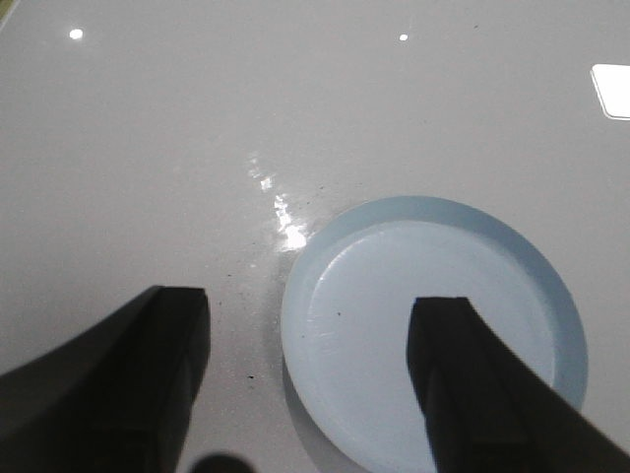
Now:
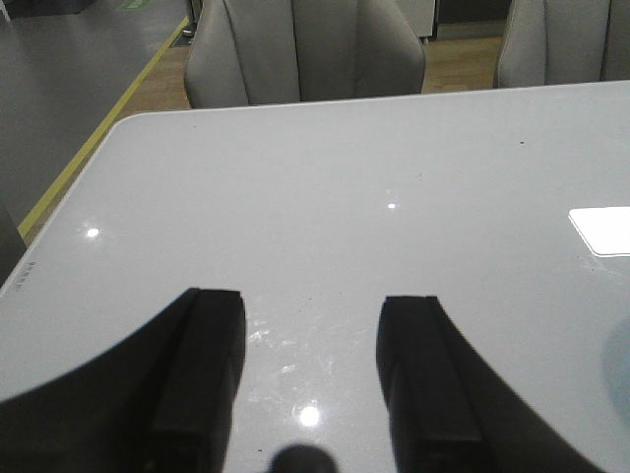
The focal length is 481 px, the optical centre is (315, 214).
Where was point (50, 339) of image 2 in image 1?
out of view
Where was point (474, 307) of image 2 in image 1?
[527, 223]
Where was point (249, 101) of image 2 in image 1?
out of view
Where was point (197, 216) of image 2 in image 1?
[184, 53]
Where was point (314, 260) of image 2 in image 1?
[332, 135]
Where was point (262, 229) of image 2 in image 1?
[268, 82]
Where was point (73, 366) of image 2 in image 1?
[26, 242]
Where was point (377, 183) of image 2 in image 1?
[422, 33]
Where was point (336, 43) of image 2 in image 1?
out of view
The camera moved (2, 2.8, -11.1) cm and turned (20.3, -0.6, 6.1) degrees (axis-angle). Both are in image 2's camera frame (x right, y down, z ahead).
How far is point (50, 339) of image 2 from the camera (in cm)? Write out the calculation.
Match in image 1: out of view, so can't triangulate
Depth ≈ 45.5 cm
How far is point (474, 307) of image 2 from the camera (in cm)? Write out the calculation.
Match in image 1: (527, 223)
Lens distortion: small
Without the rotation = (527, 223) rotated by (-20.3, 0.6, -6.1) degrees = (556, 377)
Parallax in x = 556 − 474 = 82 px
Pixels from centre = 556 − 315 = 241 px
Depth = (focal length × move right − pixels from centre × move ahead) / parallax = (481 × 2 − 241 × (-11.1)) / 82 = (962 − (-2675.1)) / 82 = 3637.1 / 82 = 44.4 cm
